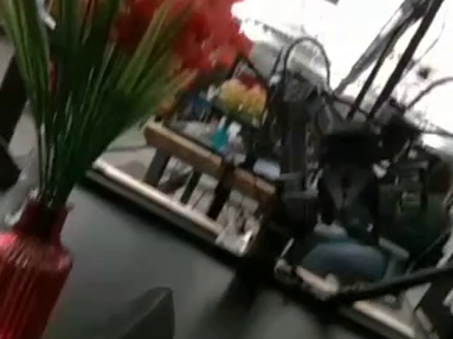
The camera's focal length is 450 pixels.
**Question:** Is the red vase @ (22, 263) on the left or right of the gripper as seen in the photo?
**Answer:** left

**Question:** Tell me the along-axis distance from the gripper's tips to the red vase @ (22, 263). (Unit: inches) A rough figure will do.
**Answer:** 7

